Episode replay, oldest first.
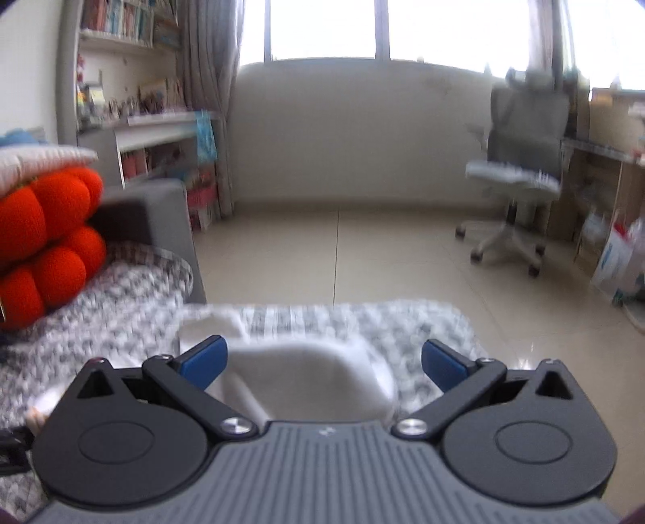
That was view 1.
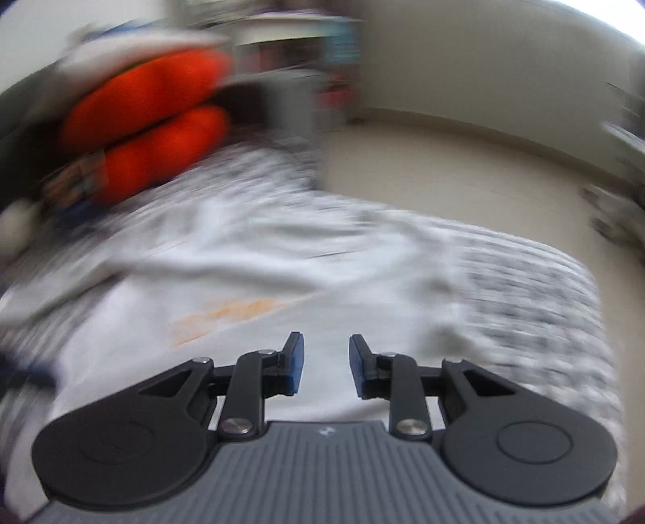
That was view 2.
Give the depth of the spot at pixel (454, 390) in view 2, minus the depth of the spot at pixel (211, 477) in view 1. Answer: 0.03 metres
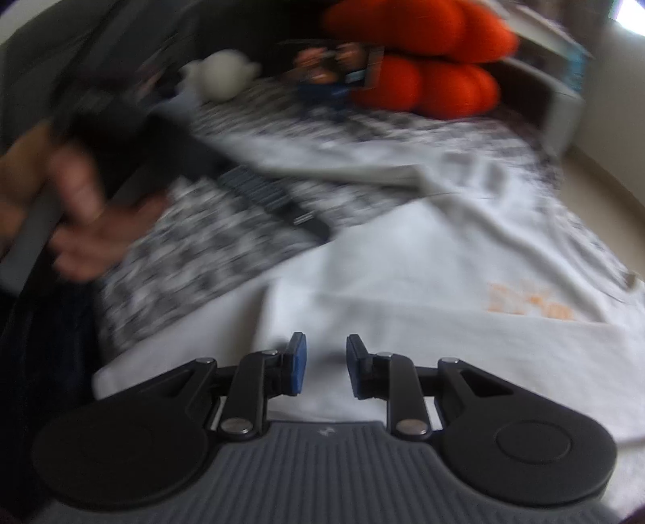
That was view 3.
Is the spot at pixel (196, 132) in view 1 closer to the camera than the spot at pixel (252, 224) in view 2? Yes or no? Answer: no
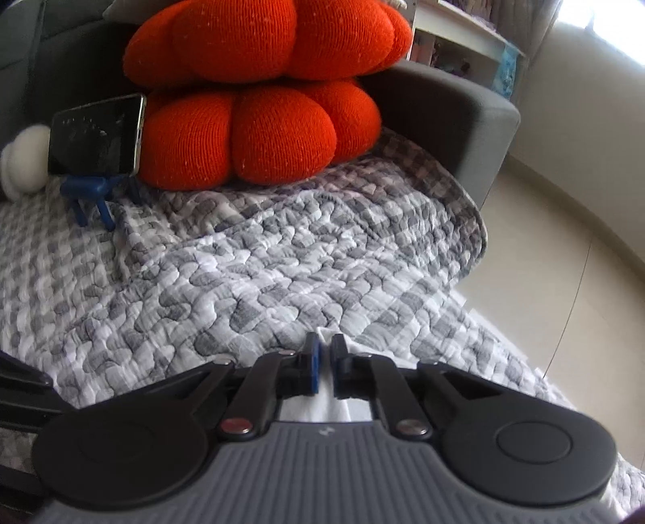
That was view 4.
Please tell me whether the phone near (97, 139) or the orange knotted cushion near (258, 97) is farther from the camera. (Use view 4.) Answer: the orange knotted cushion
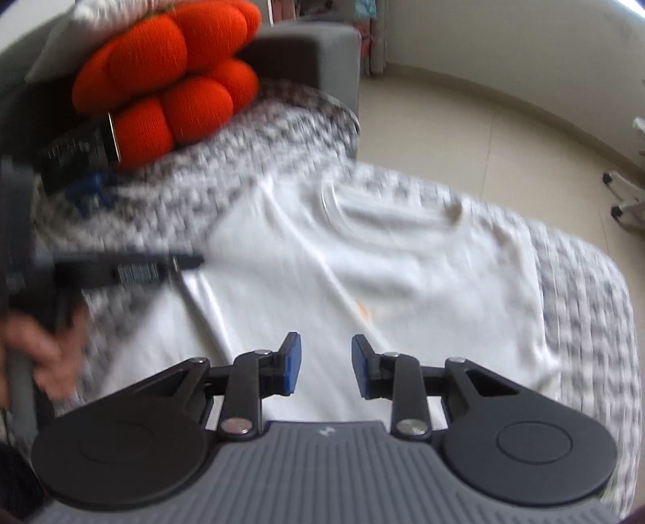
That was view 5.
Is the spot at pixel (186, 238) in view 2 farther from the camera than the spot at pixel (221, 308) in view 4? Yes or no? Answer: yes
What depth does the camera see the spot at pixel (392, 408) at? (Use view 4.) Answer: about 0.06 metres
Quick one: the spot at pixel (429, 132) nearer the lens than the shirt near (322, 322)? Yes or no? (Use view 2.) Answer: no
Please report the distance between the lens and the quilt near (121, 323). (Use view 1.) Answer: about 0.36 metres
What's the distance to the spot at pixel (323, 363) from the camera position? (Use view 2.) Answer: about 0.20 metres
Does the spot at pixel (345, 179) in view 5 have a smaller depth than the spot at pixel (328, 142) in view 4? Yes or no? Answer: no
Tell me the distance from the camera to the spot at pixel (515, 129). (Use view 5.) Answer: about 1.26 metres
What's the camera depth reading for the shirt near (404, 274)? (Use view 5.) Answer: about 0.25 metres
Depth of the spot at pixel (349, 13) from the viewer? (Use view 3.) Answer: about 0.36 metres
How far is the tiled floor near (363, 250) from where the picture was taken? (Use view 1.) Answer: about 1.55 metres
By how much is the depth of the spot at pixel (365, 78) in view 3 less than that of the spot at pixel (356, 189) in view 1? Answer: 1.66 metres
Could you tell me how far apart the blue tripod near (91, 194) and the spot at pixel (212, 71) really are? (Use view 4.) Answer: about 0.17 metres
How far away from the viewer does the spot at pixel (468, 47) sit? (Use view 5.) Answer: about 1.29 metres
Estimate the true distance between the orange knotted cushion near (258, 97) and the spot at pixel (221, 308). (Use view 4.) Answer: about 0.23 metres
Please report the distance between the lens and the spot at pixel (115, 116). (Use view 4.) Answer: about 0.20 metres
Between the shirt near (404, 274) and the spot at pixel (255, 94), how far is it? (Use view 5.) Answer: about 0.44 metres
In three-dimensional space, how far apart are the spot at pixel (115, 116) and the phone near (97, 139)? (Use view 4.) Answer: about 0.03 metres
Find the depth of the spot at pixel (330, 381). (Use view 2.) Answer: about 0.19 metres
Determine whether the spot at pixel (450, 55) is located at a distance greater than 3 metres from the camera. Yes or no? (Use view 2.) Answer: no
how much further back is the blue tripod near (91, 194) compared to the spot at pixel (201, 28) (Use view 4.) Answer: about 0.04 metres
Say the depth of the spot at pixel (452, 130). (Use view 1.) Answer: about 1.81 metres
